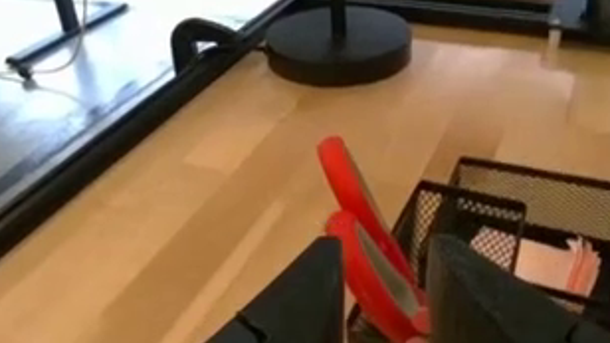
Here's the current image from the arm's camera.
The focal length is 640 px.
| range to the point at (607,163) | 0.495 metres |
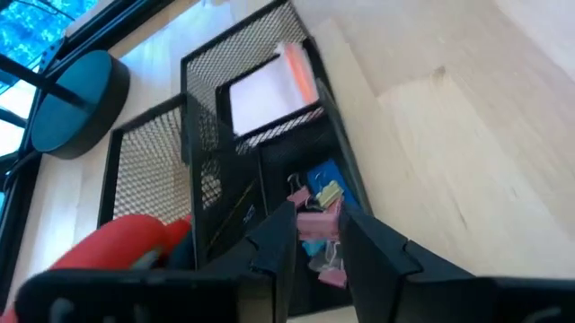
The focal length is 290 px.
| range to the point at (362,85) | 0.216 metres |
